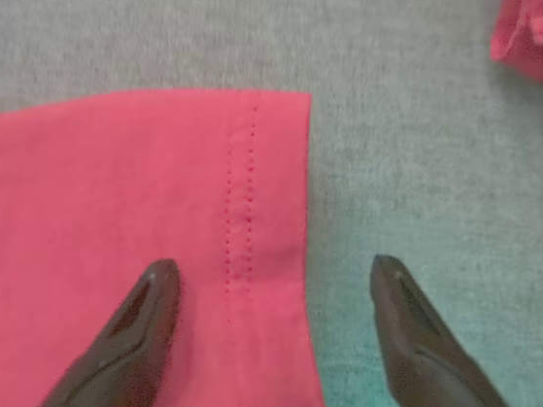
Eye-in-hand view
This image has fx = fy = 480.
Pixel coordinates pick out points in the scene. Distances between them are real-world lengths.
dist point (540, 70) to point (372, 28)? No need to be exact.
5 cm
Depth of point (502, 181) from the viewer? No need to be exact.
14 cm
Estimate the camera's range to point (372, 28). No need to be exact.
16 cm
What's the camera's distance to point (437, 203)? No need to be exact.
14 cm
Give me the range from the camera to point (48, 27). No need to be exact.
15 cm
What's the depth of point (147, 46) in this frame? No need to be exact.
15 cm
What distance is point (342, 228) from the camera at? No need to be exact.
13 cm
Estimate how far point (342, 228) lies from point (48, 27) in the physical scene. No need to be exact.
11 cm
